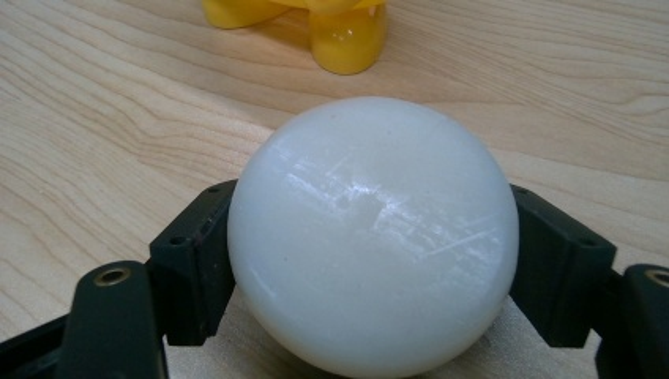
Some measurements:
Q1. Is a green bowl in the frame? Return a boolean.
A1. False

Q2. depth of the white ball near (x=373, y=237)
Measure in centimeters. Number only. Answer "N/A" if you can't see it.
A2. 7

